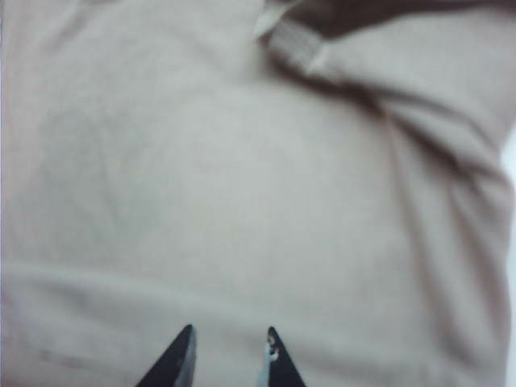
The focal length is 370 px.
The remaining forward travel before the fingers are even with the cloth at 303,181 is 11.0 centimetres.
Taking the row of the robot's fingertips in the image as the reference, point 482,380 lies below it.
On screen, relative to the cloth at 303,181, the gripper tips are lower.
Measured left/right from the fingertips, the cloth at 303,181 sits 2.9 centimetres to the right.
